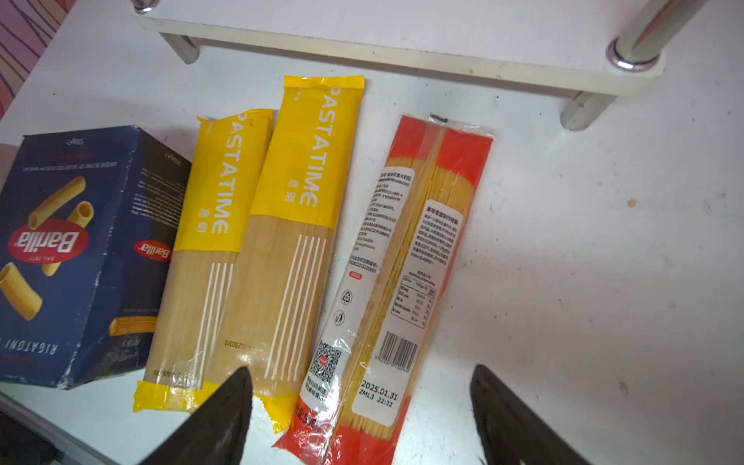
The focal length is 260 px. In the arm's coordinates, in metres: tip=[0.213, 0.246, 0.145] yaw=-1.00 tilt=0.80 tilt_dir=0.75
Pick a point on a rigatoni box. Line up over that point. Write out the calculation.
Rigatoni box: at (91, 197)
Going straight down, the gripper lands at: (380, 349)
Gap right in the picture ≈ -0.238 m
Gap up in the picture ≈ 0.115 m
Picture right, in the arm's axes = (cos(yaw), sin(yaw)) = (cos(-1.00), sin(-1.00)) = (0.540, -0.841)
Picture up, in the arm's axes = (-sin(yaw), cos(yaw)) = (0.841, 0.540)
Move = gap right × picture right + gap up × picture up = -0.238 × (0.540, -0.841) + 0.115 × (0.841, 0.540) = (-0.032, 0.262) m
New position = tip + move = (0.213, 0.246) + (-0.032, 0.262) = (0.181, 0.508) m
Distance to move = √((-0.032)² + 0.262²) = 0.264 m
Lined up to begin with (within 0.02 m)? 0.264 ≥ 0.02, so no
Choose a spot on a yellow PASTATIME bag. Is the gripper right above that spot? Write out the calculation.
Yellow PASTATIME bag: at (233, 139)
Going straight down, the gripper lands at: (380, 349)
Gap right in the picture ≈ -0.143 m
Gap up in the picture ≈ 0.186 m
Picture right, in the arm's axes = (cos(yaw), sin(yaw)) = (cos(-1.00), sin(-1.00)) = (0.540, -0.841)
Picture up, in the arm's axes = (-sin(yaw), cos(yaw)) = (0.841, 0.540)
Move = gap right × picture right + gap up × picture up = -0.143 × (0.540, -0.841) + 0.186 × (0.841, 0.540) = (0.079, 0.221) m
New position = tip + move = (0.213, 0.246) + (0.079, 0.221) = (0.292, 0.467) m
Distance to move = √(0.079² + 0.221²) = 0.235 m
Lined up (within 0.02 m)? 0.235 ≥ 0.02, so no
